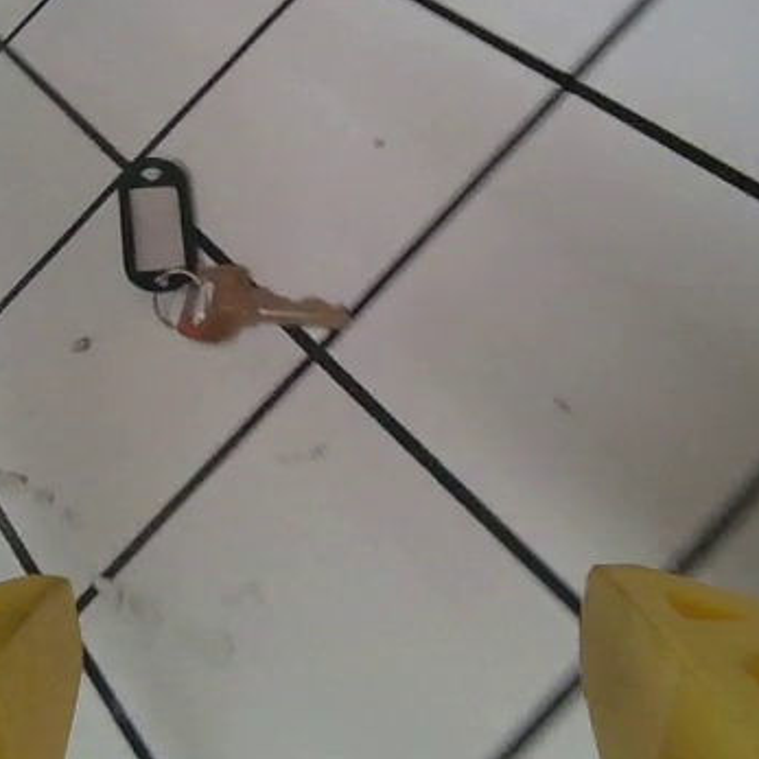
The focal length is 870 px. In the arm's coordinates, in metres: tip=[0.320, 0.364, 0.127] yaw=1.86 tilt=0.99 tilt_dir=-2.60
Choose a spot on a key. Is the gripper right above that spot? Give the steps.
Key: pixel (228, 300)
Going straight down, the gripper lands at: (515, 680)
Error right in the picture ~ -0.069 m
Error up in the picture ~ 0.103 m
Picture right, in the arm's axes = (cos(yaw), sin(yaw)) = (cos(1.86), sin(1.86)) = (-0.285, 0.958)
Picture up, in the arm's axes = (-sin(yaw), cos(yaw)) = (-0.958, -0.285)
Move = error right * picture right + error up * picture up = -0.069 * (-0.285, 0.958) + 0.103 * (-0.958, -0.285) = (-0.079, -0.095) m
Goal = tip + move = (0.320, 0.364) + (-0.079, -0.095) = (0.241, 0.269) m
Distance to move = sqrt((-0.079)**2 + (-0.095)**2) = 0.124 m
Lined up (within 0.02 m)? 0.124 >= 0.02, so no
